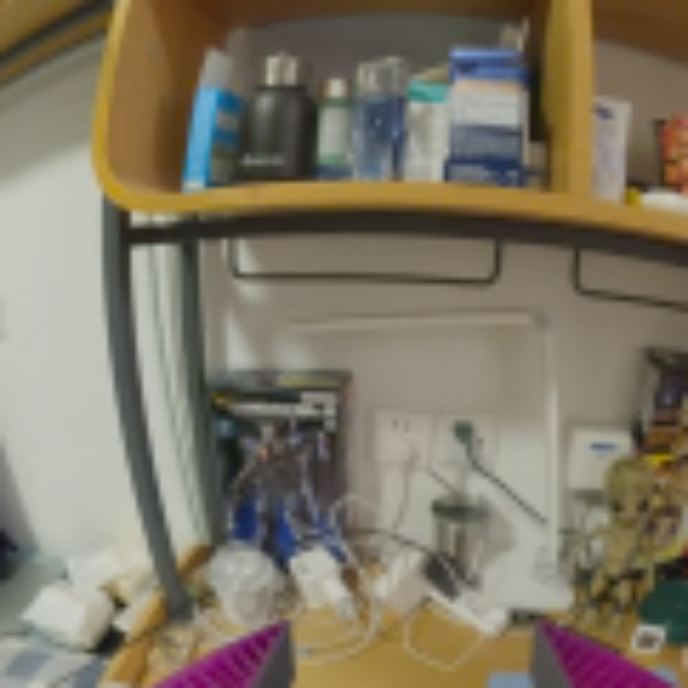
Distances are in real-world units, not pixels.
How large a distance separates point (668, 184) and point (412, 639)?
0.661 m

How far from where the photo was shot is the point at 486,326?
0.663 m

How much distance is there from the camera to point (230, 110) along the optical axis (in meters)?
0.466

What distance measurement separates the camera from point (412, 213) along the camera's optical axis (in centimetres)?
52.3

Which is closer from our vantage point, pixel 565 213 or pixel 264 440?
pixel 565 213

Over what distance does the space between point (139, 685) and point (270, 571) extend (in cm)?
25.0

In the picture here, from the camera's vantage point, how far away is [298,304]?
710mm

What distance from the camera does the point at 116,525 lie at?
886 millimetres

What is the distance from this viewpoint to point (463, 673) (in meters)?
0.501

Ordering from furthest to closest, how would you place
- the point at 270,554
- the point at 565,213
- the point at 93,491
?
the point at 93,491 > the point at 270,554 > the point at 565,213

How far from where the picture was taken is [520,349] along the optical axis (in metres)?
0.660

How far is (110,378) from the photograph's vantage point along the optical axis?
0.809 meters

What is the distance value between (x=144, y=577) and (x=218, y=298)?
49.4 centimetres

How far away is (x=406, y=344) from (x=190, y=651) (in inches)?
20.36

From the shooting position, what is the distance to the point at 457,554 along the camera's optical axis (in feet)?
2.122

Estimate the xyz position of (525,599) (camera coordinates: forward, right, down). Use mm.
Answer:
(602, 254, 356)

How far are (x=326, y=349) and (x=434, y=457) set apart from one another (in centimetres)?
22.5

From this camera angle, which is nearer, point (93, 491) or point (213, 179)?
point (213, 179)

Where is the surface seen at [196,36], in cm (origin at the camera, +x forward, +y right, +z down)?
(52.7, -20.1, -40.7)

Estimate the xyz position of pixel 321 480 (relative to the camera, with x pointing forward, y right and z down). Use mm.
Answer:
(674, -34, 187)

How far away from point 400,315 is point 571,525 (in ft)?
1.405

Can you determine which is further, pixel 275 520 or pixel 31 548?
pixel 31 548

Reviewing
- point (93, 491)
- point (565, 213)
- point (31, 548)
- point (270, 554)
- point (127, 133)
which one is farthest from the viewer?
point (31, 548)
